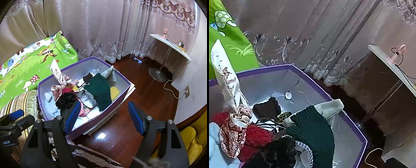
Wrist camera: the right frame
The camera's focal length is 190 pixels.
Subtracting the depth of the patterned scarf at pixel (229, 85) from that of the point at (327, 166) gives 7.0 centimetres.
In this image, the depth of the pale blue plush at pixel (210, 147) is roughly 19.4 centimetres.
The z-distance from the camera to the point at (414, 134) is 139.6 centimetres.
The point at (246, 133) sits 24.9 centimetres from the camera.
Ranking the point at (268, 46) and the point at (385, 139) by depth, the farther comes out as the point at (385, 139).
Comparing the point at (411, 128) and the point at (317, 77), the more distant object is the point at (317, 77).
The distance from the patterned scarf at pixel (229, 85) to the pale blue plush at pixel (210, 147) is 9.7 centimetres.
